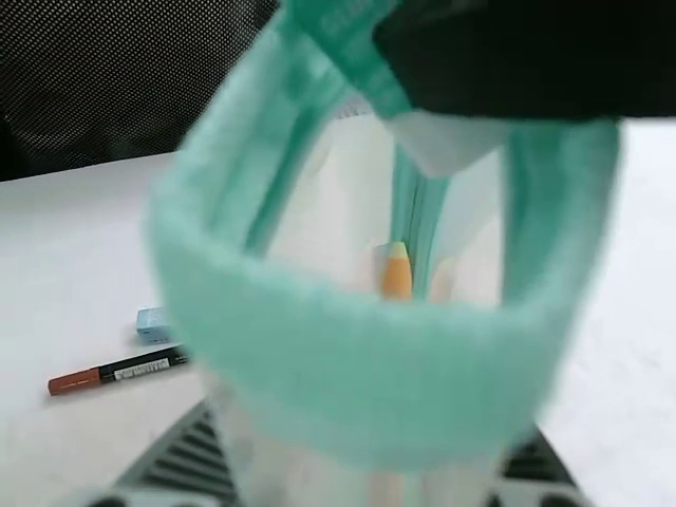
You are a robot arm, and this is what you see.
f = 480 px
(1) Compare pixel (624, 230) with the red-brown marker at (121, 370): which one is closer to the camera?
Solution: red-brown marker at (121, 370)
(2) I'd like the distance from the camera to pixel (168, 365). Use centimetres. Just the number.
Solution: 27.5
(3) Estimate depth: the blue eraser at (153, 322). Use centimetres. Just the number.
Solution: 28.6
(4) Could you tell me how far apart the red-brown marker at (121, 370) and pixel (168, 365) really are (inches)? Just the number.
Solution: 1.0
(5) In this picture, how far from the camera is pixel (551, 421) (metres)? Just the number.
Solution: 0.259
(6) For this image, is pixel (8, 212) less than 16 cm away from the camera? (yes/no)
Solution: No.
